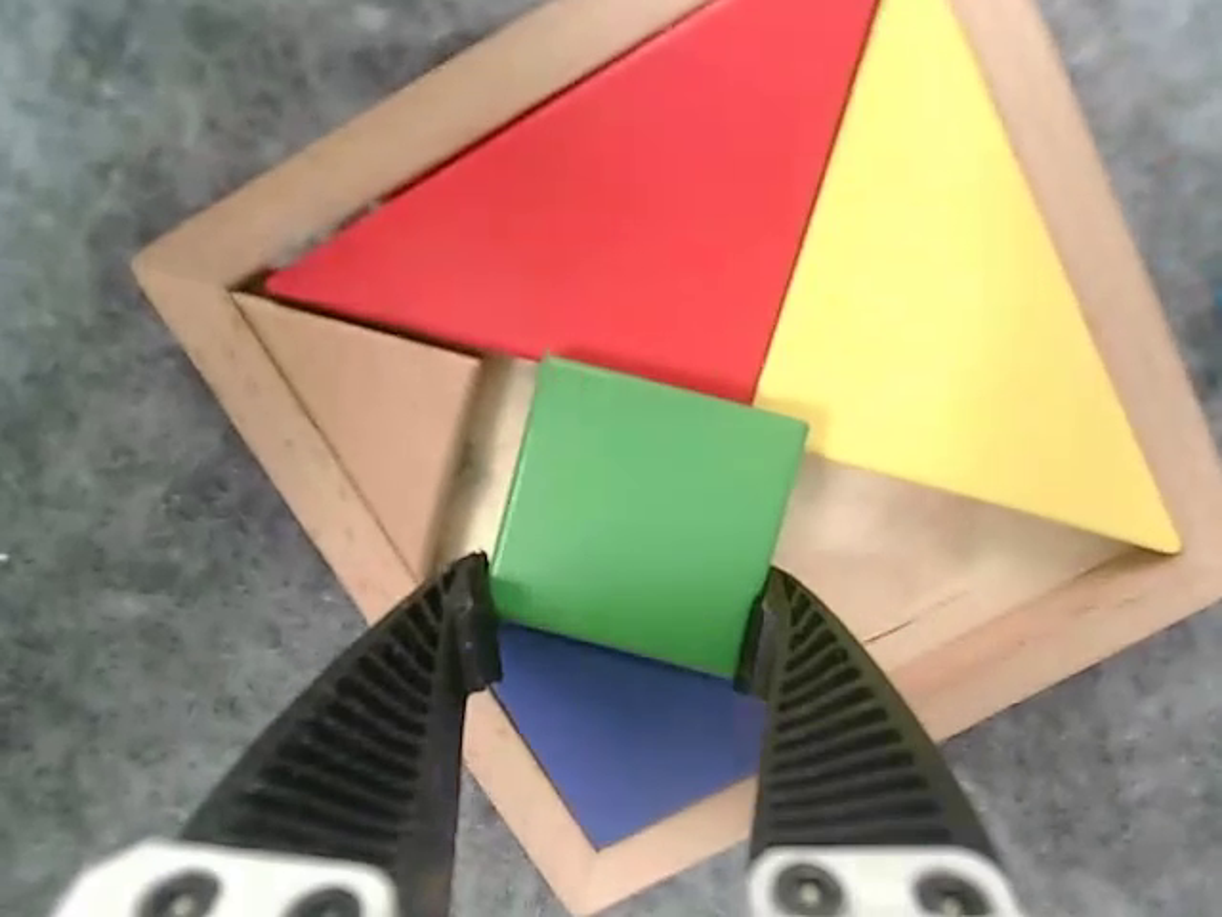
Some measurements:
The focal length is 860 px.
Query: Grasp planning: width of the green square? No need to be exact. Don't use digits.
Result: thirty-seven millimetres
Query: Estimate how far from the lens the red triangle is. No need to be exact. Don't use digits.
Result: one hundred eighteen millimetres
Query: The red triangle at (611, 211) and the tray at (380, 176): distance? No need to be exact. Don't use digits.
Result: thirty-two millimetres
